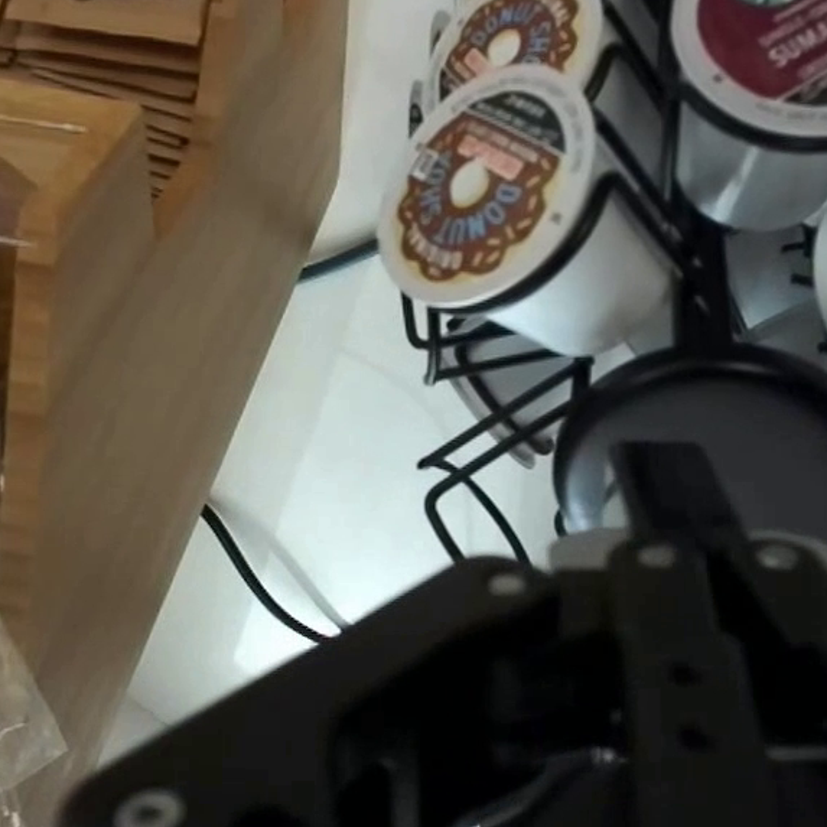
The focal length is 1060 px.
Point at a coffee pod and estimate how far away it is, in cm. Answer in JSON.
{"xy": [494, 250], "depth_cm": 19.7}
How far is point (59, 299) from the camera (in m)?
0.231
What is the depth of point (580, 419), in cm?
22.4
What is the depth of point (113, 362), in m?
0.272
